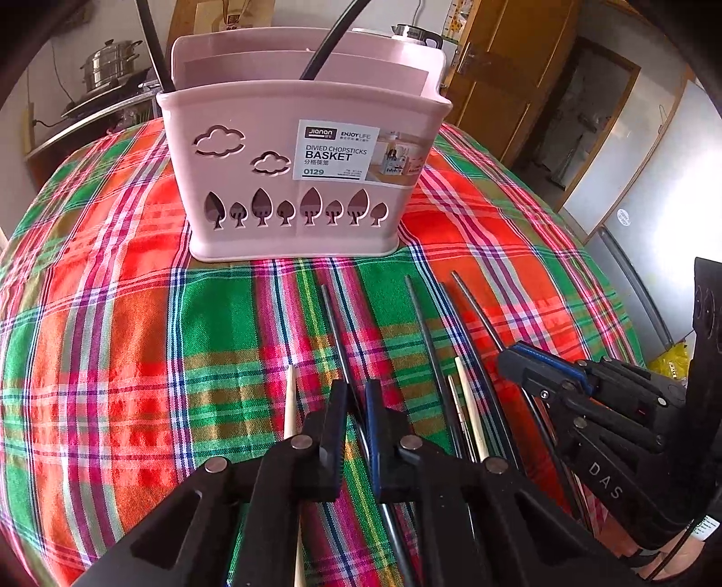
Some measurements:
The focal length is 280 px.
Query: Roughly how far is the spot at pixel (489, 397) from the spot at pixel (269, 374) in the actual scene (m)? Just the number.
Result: 0.122
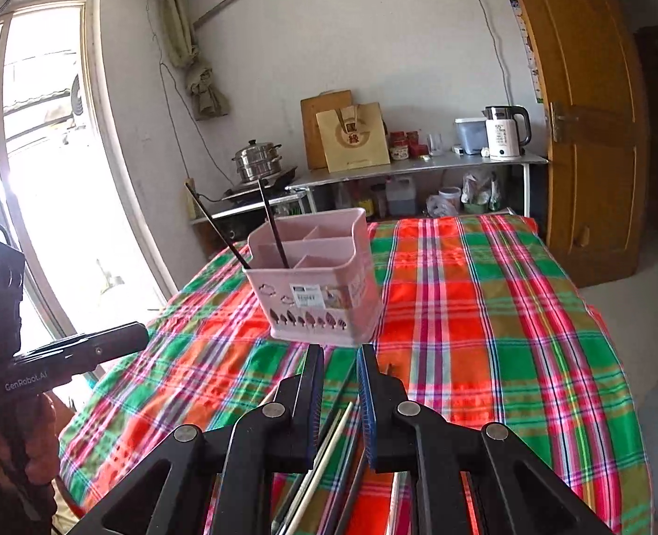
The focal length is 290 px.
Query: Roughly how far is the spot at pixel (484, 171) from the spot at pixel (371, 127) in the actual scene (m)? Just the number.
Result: 0.610
